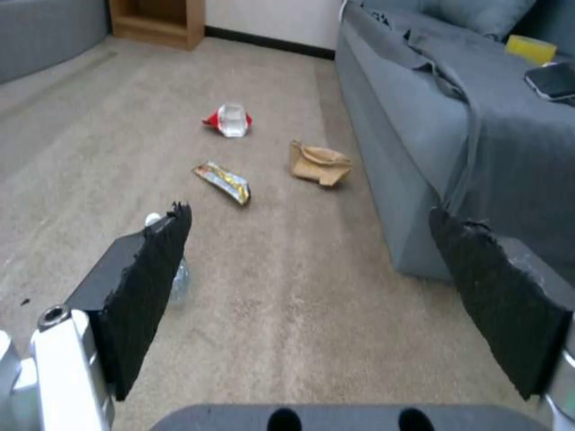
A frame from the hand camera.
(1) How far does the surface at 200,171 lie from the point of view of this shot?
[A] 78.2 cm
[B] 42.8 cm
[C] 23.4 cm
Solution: A
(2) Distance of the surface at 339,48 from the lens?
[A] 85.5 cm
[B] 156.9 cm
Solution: B
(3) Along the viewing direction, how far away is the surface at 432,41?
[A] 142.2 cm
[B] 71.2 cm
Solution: B
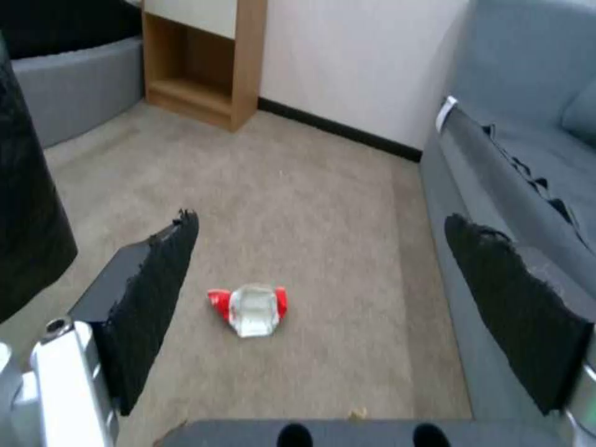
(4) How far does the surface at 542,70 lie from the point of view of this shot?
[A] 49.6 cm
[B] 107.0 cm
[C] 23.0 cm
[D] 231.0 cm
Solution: B
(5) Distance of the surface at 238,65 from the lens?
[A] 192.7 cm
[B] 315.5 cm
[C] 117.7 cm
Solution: C
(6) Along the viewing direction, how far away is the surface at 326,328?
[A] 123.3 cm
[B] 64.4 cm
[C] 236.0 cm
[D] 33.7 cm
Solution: B
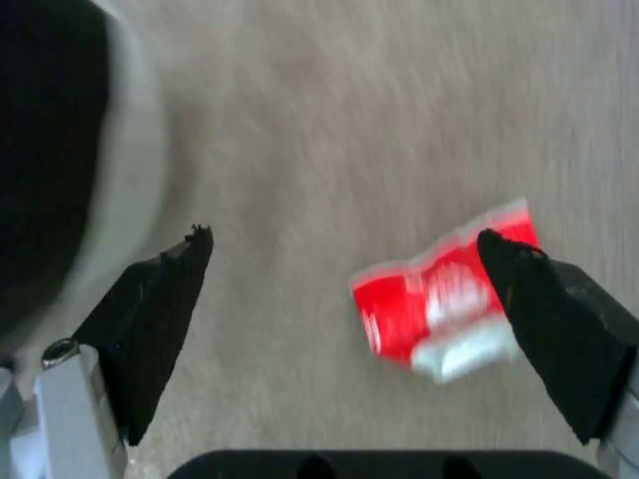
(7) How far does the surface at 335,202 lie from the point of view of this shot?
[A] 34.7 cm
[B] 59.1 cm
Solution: A
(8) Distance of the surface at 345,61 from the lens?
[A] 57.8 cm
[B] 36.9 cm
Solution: B
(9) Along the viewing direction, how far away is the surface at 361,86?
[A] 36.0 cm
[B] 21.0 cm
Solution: A
